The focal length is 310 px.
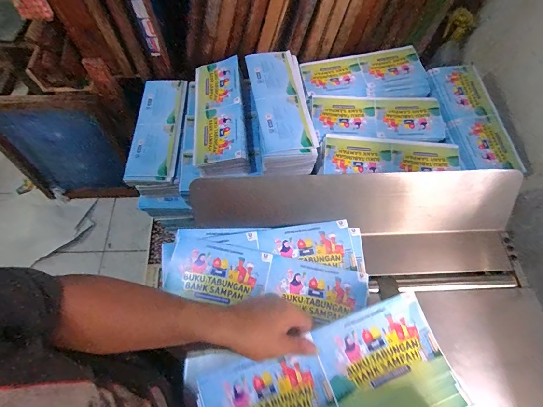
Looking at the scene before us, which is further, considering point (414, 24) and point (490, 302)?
point (414, 24)

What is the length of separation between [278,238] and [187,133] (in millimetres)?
439

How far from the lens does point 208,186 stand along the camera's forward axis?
1.661ft

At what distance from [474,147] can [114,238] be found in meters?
1.42

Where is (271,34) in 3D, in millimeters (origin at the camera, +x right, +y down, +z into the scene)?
(1, -499, 931)

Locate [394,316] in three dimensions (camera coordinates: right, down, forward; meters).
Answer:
(0.165, 0.152, 0.422)

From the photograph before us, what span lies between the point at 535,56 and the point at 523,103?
0.11 meters

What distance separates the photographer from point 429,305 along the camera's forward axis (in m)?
0.48

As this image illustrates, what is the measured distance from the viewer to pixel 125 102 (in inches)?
47.66

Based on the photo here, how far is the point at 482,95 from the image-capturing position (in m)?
0.77

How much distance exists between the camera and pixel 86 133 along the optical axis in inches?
51.51

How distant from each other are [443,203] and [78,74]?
1.20m

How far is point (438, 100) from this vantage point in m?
0.77

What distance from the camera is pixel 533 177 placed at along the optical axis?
2.359ft

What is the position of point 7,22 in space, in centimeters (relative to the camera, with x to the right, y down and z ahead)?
(-108.7, -74.4, 130.2)

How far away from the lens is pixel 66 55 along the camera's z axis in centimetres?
103.8

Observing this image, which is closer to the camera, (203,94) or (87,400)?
(87,400)

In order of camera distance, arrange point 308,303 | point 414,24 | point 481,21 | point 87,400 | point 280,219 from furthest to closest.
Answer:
point 414,24 → point 481,21 → point 280,219 → point 308,303 → point 87,400

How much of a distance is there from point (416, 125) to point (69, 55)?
3.578 ft

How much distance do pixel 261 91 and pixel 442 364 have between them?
0.63m

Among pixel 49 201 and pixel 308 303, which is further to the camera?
pixel 49 201

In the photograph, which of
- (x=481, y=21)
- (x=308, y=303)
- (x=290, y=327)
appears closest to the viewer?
(x=290, y=327)

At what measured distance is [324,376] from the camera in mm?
396
